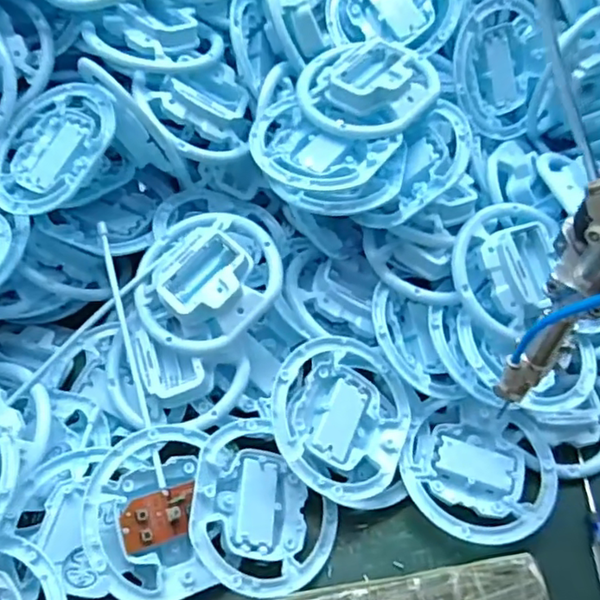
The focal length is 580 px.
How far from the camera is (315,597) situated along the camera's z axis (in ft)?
1.114

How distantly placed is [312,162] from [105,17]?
0.196 metres

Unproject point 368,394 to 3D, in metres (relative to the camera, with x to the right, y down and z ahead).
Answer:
(0.048, 0.066, 0.406)

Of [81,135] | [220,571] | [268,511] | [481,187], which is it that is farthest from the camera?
[481,187]

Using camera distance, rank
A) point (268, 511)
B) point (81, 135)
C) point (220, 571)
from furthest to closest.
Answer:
point (81, 135)
point (268, 511)
point (220, 571)

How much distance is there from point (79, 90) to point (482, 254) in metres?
0.315

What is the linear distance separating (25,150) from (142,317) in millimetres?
154

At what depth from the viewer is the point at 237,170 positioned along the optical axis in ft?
1.566

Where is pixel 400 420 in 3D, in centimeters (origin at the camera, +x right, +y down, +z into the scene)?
(7.0, 8.4, 40.4)

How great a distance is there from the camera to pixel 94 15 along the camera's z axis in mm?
438

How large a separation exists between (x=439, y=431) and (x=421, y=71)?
0.269 meters

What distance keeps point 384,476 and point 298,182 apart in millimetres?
202

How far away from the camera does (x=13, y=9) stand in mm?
445

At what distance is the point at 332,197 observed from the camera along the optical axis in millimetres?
411

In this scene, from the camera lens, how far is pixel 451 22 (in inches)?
17.86

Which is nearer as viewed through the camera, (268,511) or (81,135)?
(268,511)

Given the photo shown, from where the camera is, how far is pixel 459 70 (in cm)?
44.7

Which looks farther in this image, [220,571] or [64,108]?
[64,108]

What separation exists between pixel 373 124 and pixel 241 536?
29.7 centimetres

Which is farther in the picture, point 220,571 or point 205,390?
point 205,390

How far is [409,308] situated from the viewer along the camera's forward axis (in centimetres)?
44.2

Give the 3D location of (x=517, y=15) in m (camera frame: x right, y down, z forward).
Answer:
(0.177, -0.231, 0.473)

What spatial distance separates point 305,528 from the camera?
0.378m
